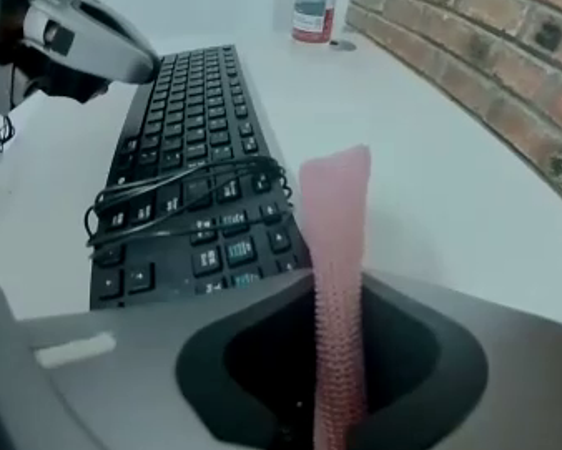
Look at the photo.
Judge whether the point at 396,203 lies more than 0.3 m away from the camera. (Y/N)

N

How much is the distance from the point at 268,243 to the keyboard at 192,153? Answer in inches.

3.8 in

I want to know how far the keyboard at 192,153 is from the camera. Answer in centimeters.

18.8 cm

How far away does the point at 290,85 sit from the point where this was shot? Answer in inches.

11.7 in

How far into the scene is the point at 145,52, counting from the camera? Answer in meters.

0.158 m

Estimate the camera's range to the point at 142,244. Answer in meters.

0.153 m

